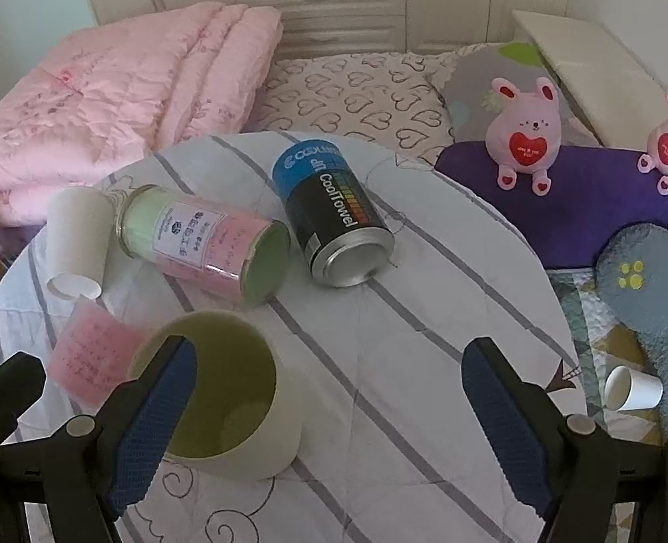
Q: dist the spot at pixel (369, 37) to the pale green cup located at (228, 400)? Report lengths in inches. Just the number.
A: 73
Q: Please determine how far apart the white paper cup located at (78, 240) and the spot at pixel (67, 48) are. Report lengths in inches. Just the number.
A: 56
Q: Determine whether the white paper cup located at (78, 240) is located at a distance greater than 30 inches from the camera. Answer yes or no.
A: no
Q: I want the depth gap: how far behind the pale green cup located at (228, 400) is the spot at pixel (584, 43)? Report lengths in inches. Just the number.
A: 31
